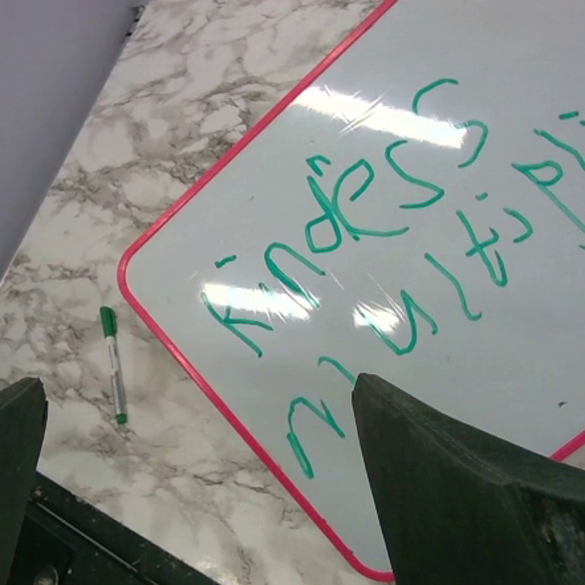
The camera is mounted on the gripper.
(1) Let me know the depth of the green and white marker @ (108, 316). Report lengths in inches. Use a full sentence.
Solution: The green and white marker @ (108, 316) sits 23.0 in from the camera.
